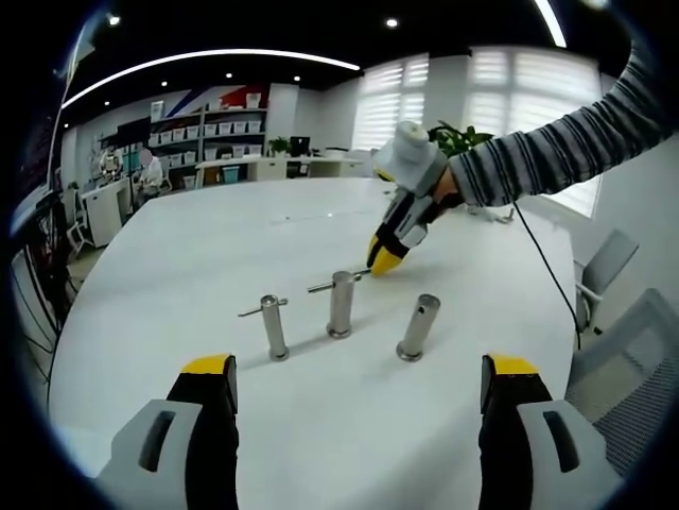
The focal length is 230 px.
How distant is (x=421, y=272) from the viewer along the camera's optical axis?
34.7cm

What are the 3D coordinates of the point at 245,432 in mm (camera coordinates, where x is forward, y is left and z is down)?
(111, 77, 122)

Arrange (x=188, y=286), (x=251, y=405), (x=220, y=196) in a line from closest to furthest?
1. (x=251, y=405)
2. (x=188, y=286)
3. (x=220, y=196)

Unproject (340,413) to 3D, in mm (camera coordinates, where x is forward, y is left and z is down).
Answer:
(140, 10, 115)

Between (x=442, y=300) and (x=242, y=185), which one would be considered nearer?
(x=442, y=300)

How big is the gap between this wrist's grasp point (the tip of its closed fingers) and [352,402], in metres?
0.063

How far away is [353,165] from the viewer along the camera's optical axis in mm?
3178

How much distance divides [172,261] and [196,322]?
174 mm

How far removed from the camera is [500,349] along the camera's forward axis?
20.5cm

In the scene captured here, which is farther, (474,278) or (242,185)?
(242,185)

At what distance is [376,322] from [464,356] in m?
0.103

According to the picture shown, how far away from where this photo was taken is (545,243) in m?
0.652

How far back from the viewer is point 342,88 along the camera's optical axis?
4.070 meters

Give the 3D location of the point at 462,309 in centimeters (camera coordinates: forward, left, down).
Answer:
(26.8, -14.3, 6.5)

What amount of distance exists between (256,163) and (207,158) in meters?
2.416

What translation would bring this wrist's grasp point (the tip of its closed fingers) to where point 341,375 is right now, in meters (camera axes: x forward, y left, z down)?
(0.058, 0.014, 0.039)

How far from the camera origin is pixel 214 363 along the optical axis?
0.273 ft

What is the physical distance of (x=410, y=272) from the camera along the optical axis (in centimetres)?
34.2

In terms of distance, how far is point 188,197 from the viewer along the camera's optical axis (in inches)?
26.48

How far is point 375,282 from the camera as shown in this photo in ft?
1.011

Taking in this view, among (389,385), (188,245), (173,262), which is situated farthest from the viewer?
(188,245)

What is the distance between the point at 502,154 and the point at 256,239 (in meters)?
0.409

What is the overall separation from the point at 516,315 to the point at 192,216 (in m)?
0.732

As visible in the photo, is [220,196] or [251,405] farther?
[220,196]

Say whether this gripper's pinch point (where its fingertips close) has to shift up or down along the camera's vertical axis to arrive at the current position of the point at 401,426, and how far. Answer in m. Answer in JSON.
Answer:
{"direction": "down", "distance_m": 0.065}

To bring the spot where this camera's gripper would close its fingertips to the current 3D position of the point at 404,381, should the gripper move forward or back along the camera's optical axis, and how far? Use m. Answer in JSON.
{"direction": "forward", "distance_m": 0.056}

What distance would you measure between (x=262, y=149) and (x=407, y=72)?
134.17 inches
